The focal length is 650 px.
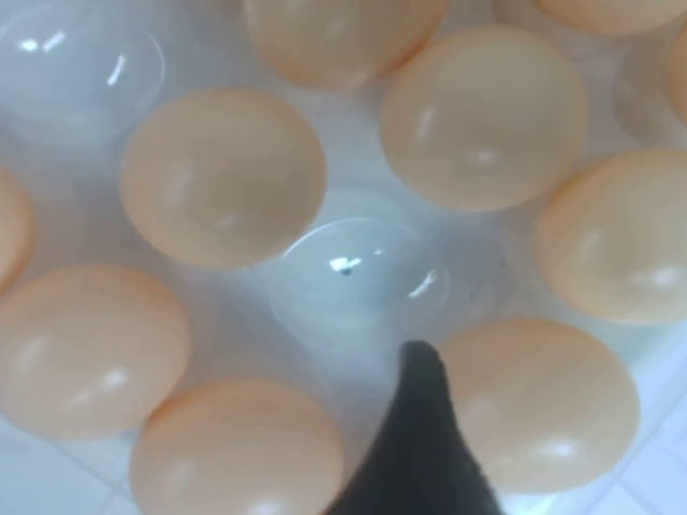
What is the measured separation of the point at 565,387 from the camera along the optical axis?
14.6 centimetres

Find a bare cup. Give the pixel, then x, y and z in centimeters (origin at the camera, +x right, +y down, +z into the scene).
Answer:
(361, 281), at (0.8, 0.5, 18.5)

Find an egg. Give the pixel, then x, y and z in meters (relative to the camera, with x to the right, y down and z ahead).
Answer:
(546, 412), at (0.047, 0.033, 0.146)

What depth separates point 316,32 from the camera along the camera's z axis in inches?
5.65

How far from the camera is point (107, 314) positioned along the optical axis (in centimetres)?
15.0

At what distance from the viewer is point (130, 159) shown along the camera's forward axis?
6.06 inches

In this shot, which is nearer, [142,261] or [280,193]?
[280,193]

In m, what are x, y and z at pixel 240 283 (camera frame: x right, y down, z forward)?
(-0.027, 0.005, 0.184)

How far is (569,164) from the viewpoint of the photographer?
0.150 metres

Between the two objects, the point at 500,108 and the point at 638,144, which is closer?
the point at 500,108

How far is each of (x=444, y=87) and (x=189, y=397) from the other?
9.5 centimetres

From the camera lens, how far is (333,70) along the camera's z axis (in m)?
0.146

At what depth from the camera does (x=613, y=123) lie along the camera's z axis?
0.574ft

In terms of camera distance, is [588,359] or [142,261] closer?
[588,359]

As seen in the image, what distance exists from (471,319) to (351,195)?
4.9 centimetres

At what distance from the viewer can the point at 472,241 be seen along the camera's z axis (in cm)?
18.4

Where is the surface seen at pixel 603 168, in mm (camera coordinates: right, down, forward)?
(63, -22, 153)

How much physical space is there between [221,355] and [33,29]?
103 mm

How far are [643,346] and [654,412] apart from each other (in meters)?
0.020
